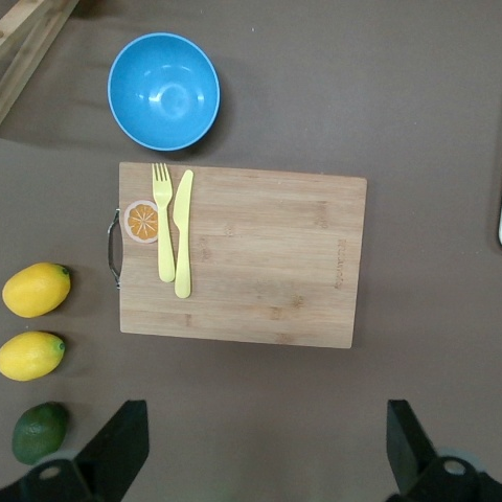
- forward gap from the jaw tips along the tool axis to the wooden cutting board at x=275, y=235: 39 cm
- wrist cam up-down from the gripper's centerline to the wooden cutting board at x=275, y=235: Up by 5 cm
